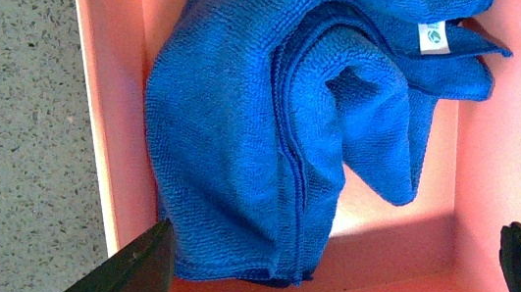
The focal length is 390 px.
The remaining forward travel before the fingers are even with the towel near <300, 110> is 10.8 centimetres.
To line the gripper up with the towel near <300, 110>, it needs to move 0.8 centimetres left.
